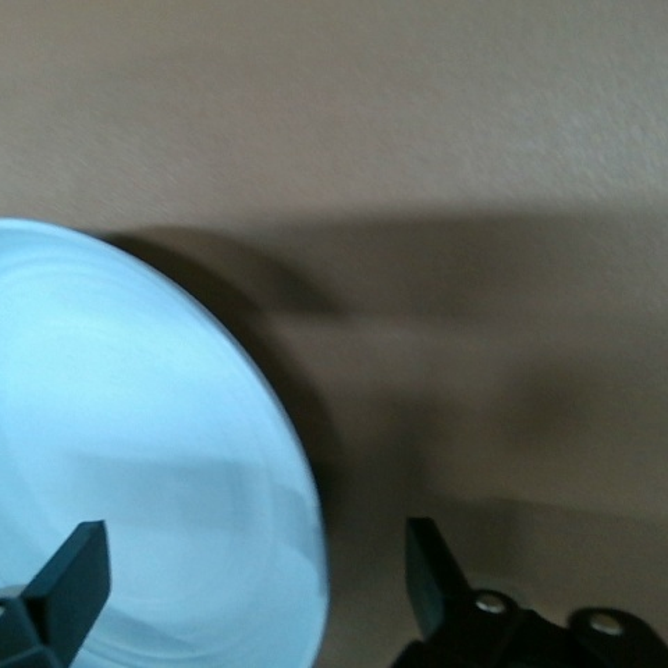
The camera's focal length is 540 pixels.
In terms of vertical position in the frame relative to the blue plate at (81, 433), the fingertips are further down.
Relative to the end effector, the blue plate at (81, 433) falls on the left.
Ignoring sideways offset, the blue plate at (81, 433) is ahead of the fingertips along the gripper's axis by 0.04m.
